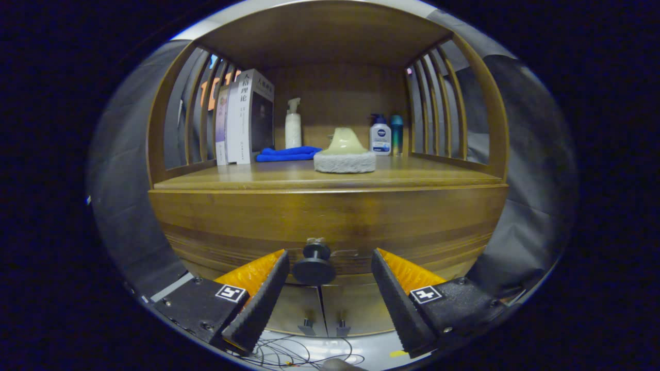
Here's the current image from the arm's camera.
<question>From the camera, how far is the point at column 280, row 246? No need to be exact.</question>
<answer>I'd say 15 centimetres.</answer>
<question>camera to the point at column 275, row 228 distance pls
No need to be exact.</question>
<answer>Estimated at 15 centimetres.</answer>
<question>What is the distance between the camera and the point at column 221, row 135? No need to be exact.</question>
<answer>Its depth is about 30 centimetres.</answer>
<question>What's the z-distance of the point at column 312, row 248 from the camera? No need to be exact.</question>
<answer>14 centimetres or so.</answer>
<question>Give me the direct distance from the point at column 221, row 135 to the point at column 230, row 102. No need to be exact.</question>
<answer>Looks like 9 centimetres.</answer>
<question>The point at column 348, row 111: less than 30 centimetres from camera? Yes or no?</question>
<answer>No.</answer>
